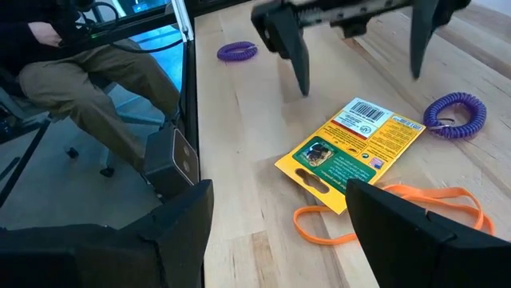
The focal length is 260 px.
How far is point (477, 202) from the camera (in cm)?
17.7
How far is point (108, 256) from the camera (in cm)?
4.2
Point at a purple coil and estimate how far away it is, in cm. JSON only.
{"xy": [461, 131], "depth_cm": 21.5}
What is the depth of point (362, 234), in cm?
9.2
